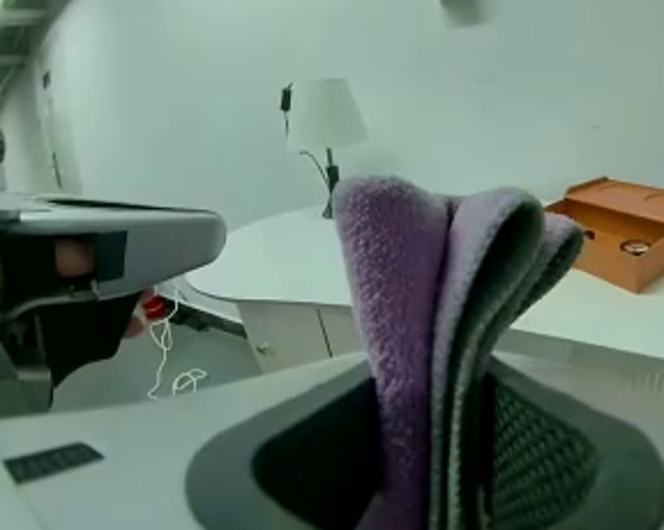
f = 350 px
(1) Is the spot at 104,134 in front of the spot at 628,349, as seen from the camera?
Solution: no
(2) Depth estimate for the spot at 531,413, please. I need it in inches.
Solution: ~2.8 inches
(3) If I'm looking through this camera, how far away is the spot at 575,392 (inches)?
Solution: ~2.8 inches
(4) Say how much deeper the spot at 130,77 sits than the spot at 148,247. I need it in inches.
Solution: ~58.7 inches
(5) Is the spot at 125,67 nearer than 30 inches to the camera or not?
Solution: no
